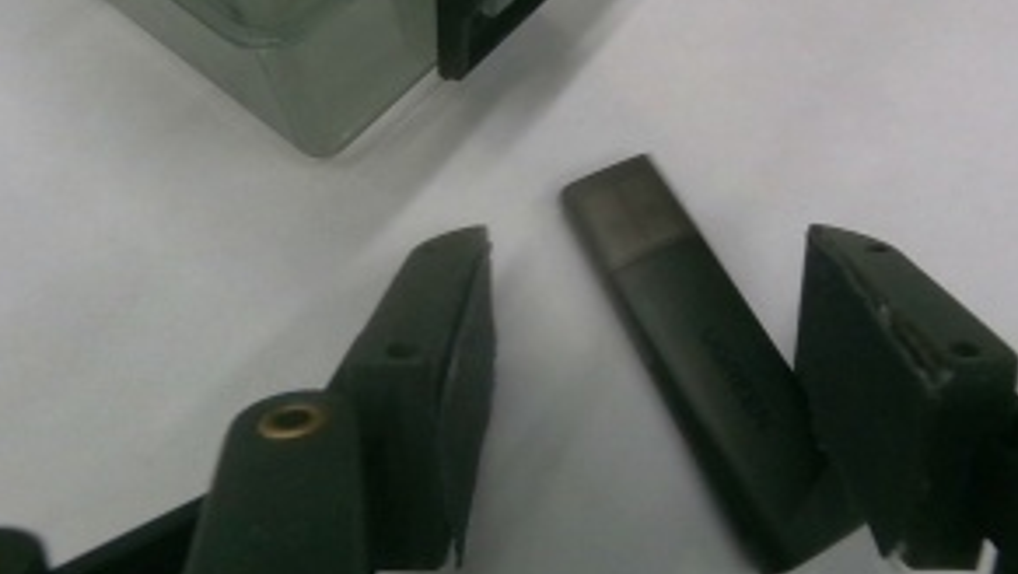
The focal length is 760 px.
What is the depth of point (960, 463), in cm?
6.2
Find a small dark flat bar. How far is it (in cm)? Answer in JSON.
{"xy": [697, 348], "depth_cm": 10.4}
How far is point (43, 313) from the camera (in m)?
0.107
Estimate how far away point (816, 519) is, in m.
0.095
